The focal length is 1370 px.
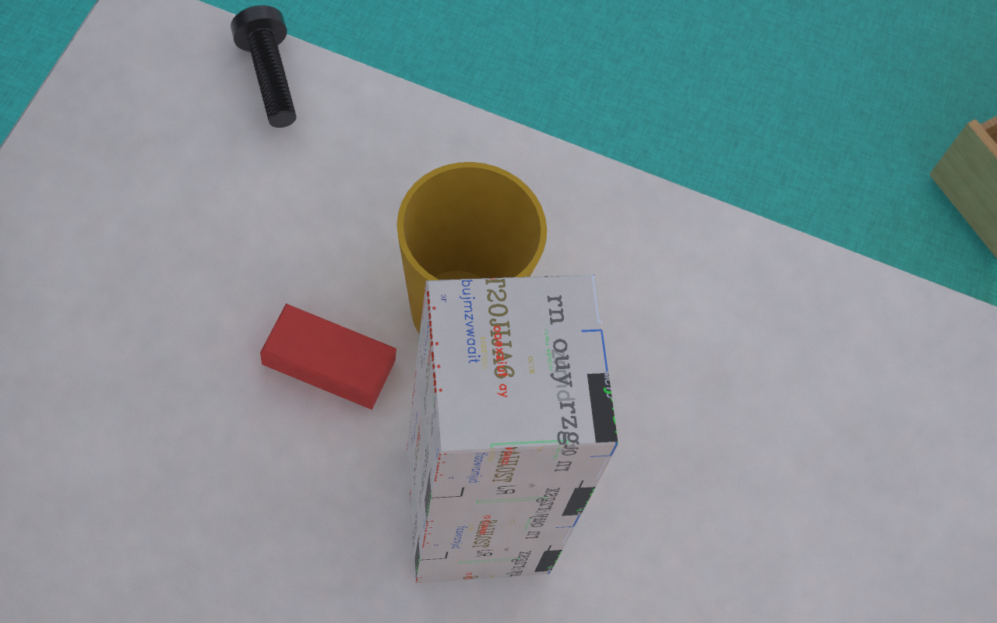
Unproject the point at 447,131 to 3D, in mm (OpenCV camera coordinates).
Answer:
(-29, -102, 776)

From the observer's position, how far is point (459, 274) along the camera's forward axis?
733mm

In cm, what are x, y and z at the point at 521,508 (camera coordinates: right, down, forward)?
(0.9, 8.1, 56.6)

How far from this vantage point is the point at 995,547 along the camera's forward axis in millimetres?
702

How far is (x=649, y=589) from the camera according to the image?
0.675 meters

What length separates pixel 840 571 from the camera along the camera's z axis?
0.688 m

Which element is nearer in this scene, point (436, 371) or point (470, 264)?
point (436, 371)

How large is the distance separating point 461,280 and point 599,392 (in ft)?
0.223

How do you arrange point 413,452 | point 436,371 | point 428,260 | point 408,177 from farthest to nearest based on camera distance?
point 408,177, point 428,260, point 413,452, point 436,371

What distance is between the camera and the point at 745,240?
0.765 metres

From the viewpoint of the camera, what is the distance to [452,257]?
723 millimetres

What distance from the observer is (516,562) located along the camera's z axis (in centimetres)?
64.6

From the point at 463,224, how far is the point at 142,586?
236 millimetres

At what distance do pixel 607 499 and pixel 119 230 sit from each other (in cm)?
29.3

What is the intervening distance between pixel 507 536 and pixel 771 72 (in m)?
1.109

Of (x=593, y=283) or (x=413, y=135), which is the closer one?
(x=593, y=283)

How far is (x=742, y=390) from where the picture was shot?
725mm
